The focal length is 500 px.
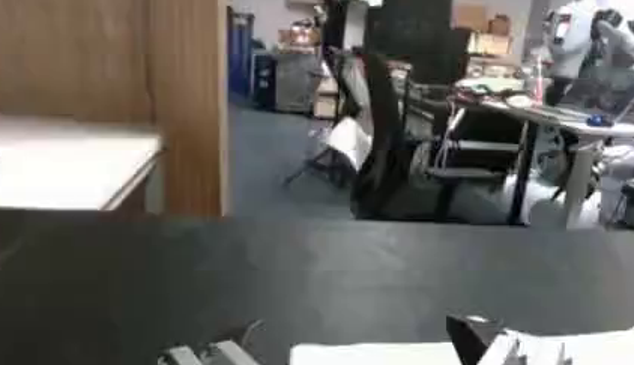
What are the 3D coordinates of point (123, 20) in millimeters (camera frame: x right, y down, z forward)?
(-464, -389, 1231)

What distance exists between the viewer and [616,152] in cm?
208.0

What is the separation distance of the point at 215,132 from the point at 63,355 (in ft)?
2.425

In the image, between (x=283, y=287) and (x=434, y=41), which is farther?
(x=434, y=41)

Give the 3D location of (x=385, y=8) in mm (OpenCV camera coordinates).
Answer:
(323, -814, 2358)

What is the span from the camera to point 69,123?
1134mm

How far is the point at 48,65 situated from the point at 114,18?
19.8 cm

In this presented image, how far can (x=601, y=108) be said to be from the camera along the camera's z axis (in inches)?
72.95

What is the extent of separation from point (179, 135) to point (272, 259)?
719 mm

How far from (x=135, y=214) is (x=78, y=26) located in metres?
0.835

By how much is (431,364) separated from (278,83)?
5845 mm

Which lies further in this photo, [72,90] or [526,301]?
[72,90]

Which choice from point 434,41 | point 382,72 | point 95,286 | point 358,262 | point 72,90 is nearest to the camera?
point 95,286

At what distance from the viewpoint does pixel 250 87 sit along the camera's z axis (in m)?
6.227

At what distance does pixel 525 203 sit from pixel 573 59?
0.846m

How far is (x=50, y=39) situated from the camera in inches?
48.21

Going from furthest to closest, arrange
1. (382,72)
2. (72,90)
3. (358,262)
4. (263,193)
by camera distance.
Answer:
(263,193) > (382,72) > (72,90) > (358,262)

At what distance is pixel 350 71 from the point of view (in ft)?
11.459

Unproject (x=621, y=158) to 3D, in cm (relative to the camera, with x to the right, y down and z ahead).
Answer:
(128.3, -10.1, 204.0)

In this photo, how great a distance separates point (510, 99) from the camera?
2.119 meters

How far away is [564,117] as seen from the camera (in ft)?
5.697

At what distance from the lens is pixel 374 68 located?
1.648 metres

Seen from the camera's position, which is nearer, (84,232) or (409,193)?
(84,232)
